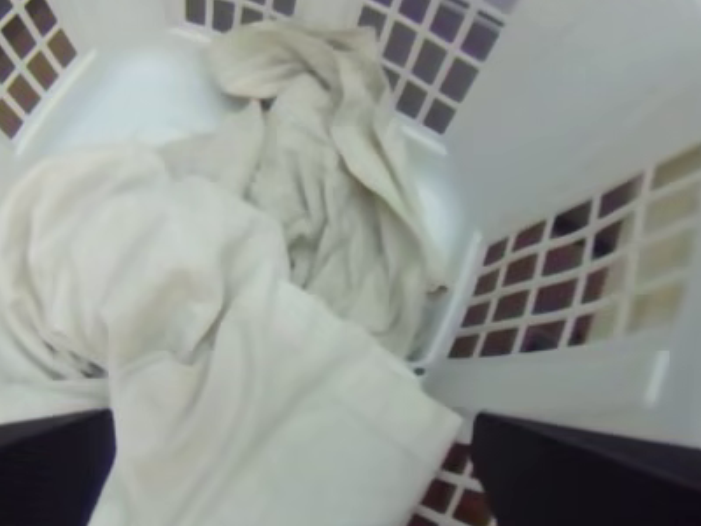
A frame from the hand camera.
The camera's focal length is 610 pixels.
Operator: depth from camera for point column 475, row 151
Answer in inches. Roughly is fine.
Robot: roughly 15 in
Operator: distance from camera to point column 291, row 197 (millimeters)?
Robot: roughly 345 mm
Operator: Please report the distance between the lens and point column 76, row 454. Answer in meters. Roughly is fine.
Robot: roughly 0.09 m
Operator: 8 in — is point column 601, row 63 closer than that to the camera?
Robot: no
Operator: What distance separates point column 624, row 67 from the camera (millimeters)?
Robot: roughly 260 mm
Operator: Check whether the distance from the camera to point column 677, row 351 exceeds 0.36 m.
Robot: no
